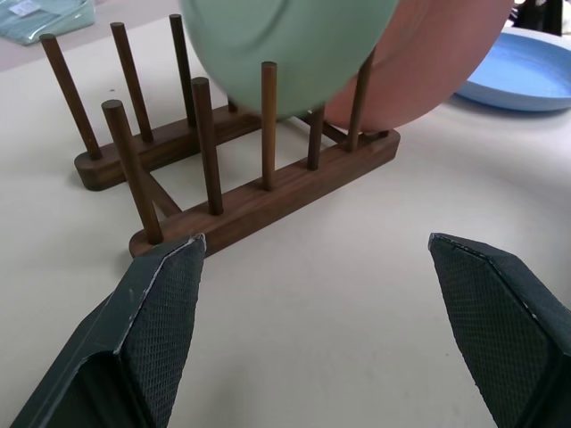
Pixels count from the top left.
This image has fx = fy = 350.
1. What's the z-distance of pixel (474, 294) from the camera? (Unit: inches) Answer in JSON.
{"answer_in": 3.2}
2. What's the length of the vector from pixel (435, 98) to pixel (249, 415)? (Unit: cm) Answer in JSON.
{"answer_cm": 22.3}
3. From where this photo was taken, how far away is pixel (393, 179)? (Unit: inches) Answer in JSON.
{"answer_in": 10.8}
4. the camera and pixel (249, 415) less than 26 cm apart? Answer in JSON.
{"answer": true}
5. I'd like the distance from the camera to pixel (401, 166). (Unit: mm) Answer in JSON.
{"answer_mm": 287}
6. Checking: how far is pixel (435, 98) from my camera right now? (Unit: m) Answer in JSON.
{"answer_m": 0.240}
